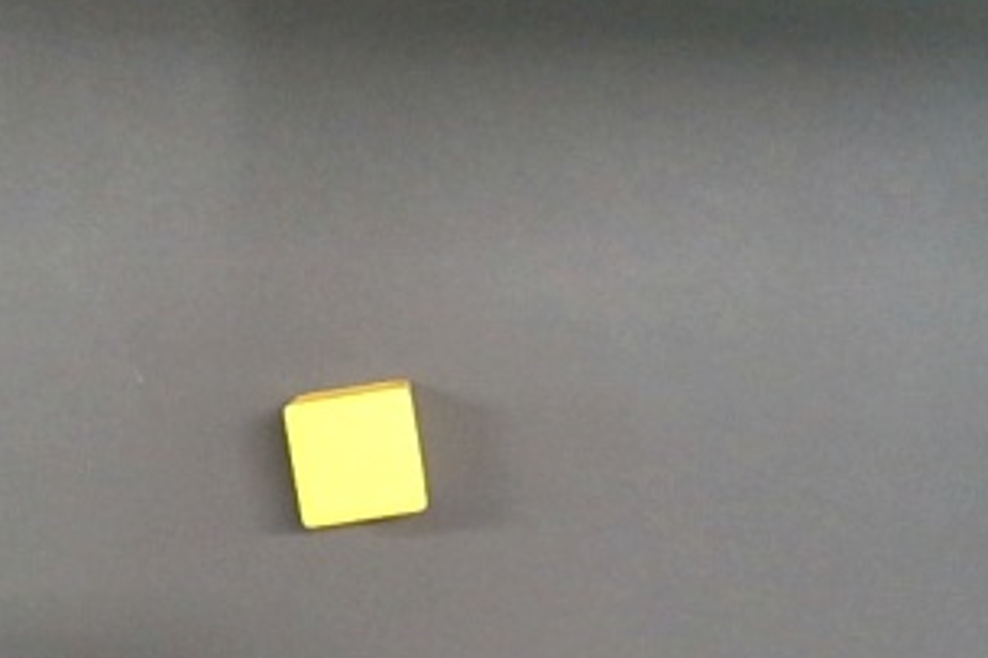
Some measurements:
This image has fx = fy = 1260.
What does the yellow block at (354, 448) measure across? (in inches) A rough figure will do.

2 in

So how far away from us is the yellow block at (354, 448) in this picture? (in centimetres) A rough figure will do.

49 cm

